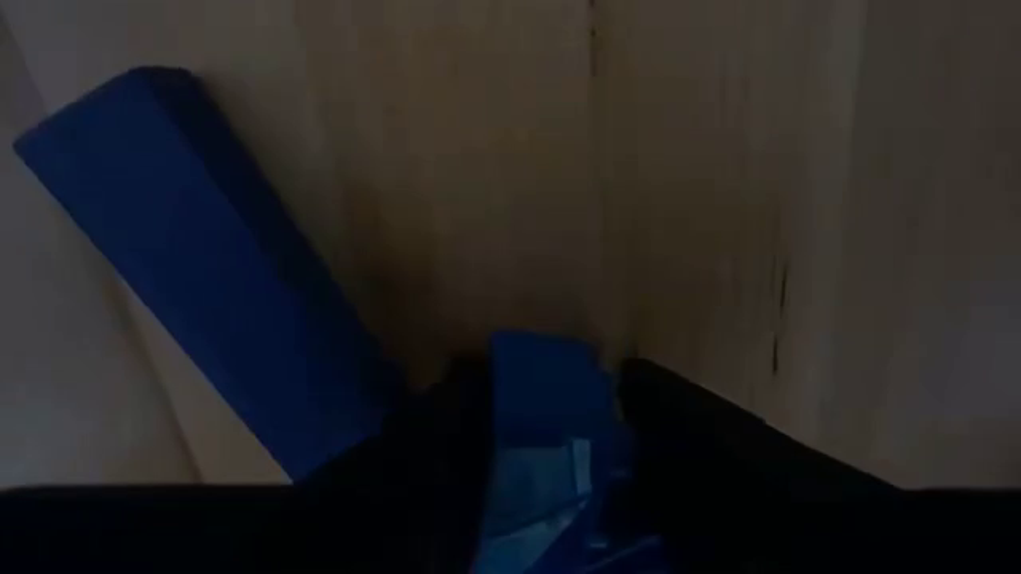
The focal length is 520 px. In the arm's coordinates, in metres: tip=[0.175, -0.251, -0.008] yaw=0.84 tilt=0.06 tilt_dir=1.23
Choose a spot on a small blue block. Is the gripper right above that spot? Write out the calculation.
Small blue block: at (543, 418)
Where the gripper would land: (562, 381)
Error right in the picture ~ -0.007 m
Error up in the picture ~ 0.006 m (measured in the arm's xy plane; from this camera angle, the point appears below the landing spot)
Picture right, in the arm's axes = (cos(yaw), sin(yaw)) = (cos(0.84), sin(0.84)) = (0.667, 0.745)
Picture up, in the arm's axes = (-sin(yaw), cos(yaw)) = (-0.745, 0.667)
Move = error right * picture right + error up * picture up = -0.007 * (0.667, 0.745) + 0.006 * (-0.745, 0.667) = (-0.009, -0.001) m
Target = tip + move = (0.175, -0.251) + (-0.009, -0.001) = (0.166, -0.252) m
Distance to move = sqrt((-0.009)**2 + (-0.001)**2) = 0.009 m
Lined up (within 0.02 m)? 0.009 < 0.02, so yes
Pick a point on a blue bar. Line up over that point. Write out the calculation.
Blue bar: at (208, 262)
Where the gripper would land: (562, 381)
Error right in the picture ~ -0.059 m
Error up in the picture ~ 0.032 m
Picture right, in the arm's axes = (cos(yaw), sin(yaw)) = (cos(0.84), sin(0.84)) = (0.667, 0.745)
Picture up, in the arm's axes = (-sin(yaw), cos(yaw)) = (-0.745, 0.667)
Move = error right * picture right + error up * picture up = -0.059 * (0.667, 0.745) + 0.032 * (-0.745, 0.667) = (-0.063, -0.023) m
Target = tip + move = (0.175, -0.251) + (-0.063, -0.023) = (0.112, -0.274) m
Distance to move = sqrt((-0.063)**2 + (-0.023)**2) = 0.067 m
Lined up before the move (within 0.02 m)? 0.067 >= 0.02, so no
